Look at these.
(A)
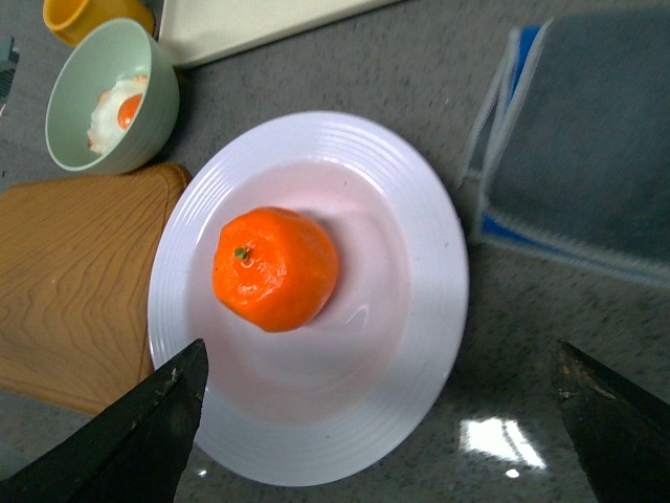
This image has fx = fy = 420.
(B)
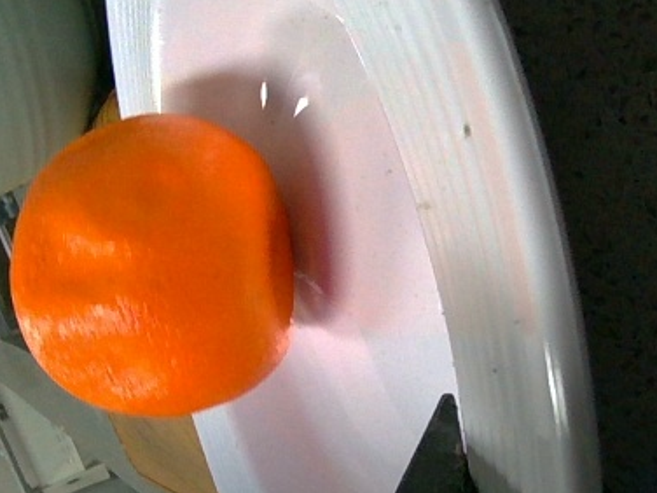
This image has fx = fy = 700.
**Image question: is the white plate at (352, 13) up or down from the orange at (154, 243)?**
up

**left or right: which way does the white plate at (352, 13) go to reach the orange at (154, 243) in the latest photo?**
left

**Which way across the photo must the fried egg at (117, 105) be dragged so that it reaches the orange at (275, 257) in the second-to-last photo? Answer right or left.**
right

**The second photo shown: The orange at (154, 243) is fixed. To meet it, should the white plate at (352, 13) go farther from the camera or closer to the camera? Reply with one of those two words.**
farther

